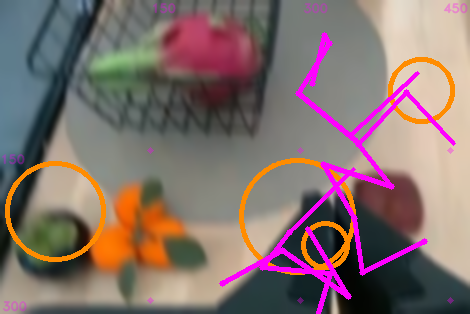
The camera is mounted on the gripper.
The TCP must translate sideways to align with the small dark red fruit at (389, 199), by 77 mm right.
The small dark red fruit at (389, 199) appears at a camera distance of 350 mm.
